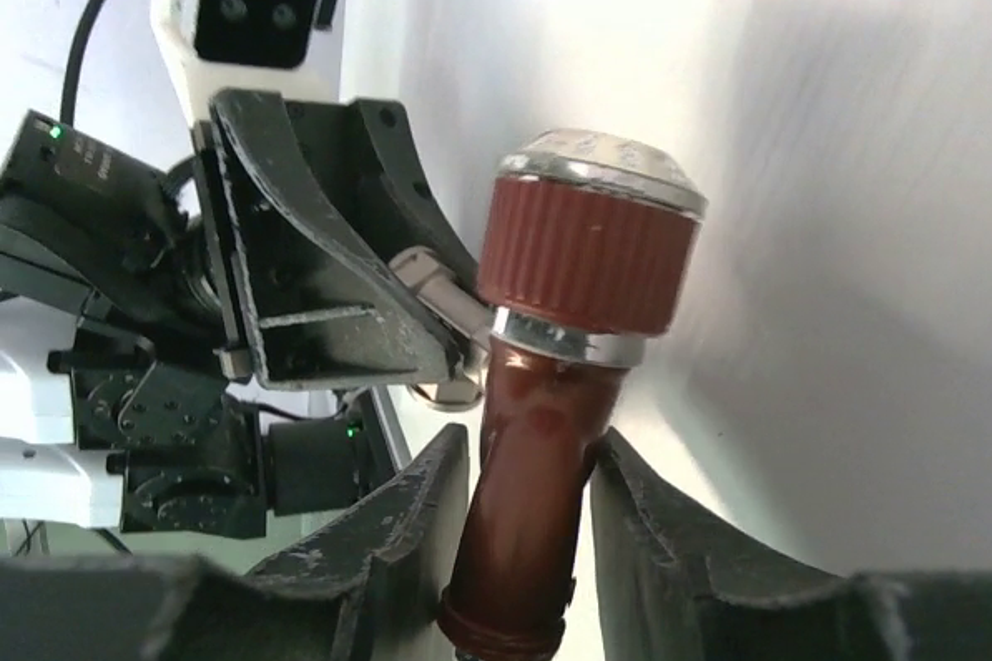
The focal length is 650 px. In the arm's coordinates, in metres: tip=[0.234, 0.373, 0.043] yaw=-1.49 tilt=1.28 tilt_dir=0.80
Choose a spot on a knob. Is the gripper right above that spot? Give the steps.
Knob: at (585, 244)
Where the gripper would land: (653, 425)
Offset right in the image ≈ 0.045 m (measured parallel to the ground, though from here the point appears left of the landing spot)
Offset up in the image ≈ 0.039 m
Image right, in the arm's axes = (cos(yaw), sin(yaw)) = (cos(-1.49), sin(-1.49)) = (0.081, -0.997)
Image up, in the arm's axes = (-sin(yaw), cos(yaw)) = (0.997, 0.081)
Move = offset right × image right + offset up × image up = 0.045 × (0.081, -0.997) + 0.039 × (0.997, 0.081) = (0.043, -0.042) m
Goal = tip + move = (0.234, 0.373) + (0.043, -0.042) = (0.277, 0.331) m
Distance to move = √(0.043² + (-0.042)²) = 0.060 m
Lined up (within 0.02 m)? 0.060 ≥ 0.02, so no
